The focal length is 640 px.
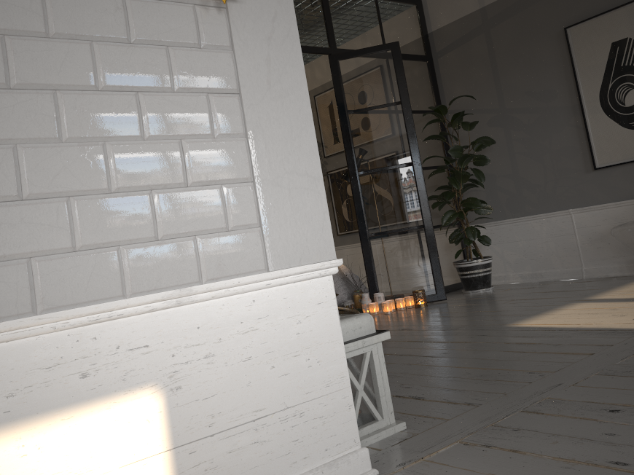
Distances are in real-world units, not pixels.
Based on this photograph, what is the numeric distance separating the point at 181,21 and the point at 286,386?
98 centimetres

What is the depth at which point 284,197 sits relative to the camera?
174 centimetres

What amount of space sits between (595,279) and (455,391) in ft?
10.9

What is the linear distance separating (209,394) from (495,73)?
5.19 m

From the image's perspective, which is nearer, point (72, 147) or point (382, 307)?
point (72, 147)

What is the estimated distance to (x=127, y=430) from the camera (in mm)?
1444

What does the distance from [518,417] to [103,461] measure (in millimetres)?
1305

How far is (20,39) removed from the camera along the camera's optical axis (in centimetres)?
136

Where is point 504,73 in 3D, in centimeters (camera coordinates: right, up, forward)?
(175, 153, 591)

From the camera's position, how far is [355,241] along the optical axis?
7841 mm

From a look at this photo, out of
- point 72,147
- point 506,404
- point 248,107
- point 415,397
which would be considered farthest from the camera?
point 415,397

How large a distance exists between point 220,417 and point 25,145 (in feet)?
2.52

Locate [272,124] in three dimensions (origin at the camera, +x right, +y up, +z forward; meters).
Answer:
(-0.12, 0.31, 1.74)

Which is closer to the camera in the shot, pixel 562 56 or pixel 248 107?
pixel 248 107

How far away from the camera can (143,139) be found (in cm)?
151

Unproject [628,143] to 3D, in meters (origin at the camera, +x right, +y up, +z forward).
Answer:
(2.48, 0.75, 5.11)

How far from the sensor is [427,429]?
7.09 feet

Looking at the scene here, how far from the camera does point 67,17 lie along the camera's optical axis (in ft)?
4.66

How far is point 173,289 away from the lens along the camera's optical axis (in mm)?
1522

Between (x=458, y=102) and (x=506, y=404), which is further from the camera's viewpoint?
(x=458, y=102)

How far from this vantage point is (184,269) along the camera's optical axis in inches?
60.5

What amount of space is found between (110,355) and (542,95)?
5.11m

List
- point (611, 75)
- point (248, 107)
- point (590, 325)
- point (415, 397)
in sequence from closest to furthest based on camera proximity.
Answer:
point (248, 107) → point (415, 397) → point (590, 325) → point (611, 75)
